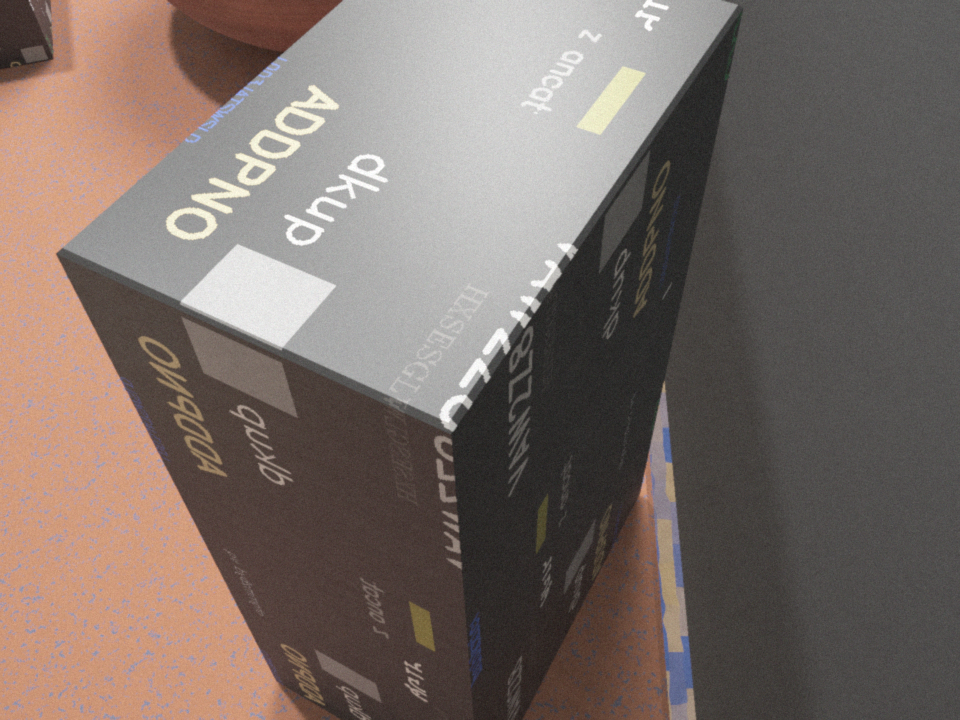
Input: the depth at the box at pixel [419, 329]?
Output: Its depth is about 119 mm.
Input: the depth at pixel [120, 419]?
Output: Its depth is about 308 mm.
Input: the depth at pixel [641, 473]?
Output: Its depth is about 272 mm.
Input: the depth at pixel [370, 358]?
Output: Its depth is about 116 mm.
